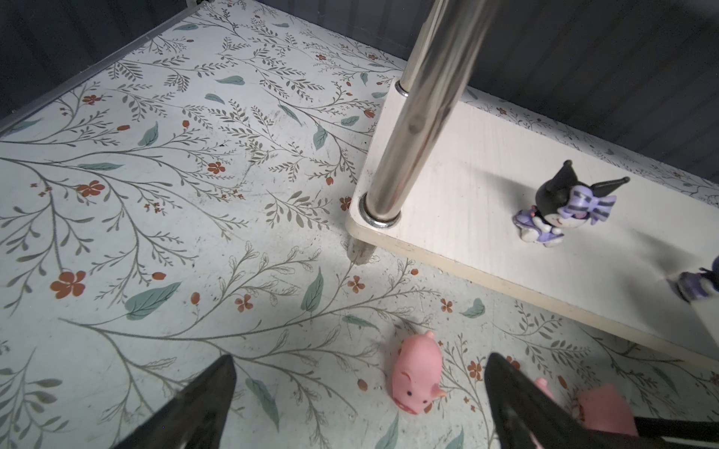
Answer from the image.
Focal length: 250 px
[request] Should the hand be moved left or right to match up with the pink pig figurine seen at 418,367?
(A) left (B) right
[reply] (B)
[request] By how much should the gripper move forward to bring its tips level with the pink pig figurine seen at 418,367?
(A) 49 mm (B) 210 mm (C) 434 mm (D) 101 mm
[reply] (A)
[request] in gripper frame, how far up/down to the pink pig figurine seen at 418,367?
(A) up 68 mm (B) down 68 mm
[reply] (B)
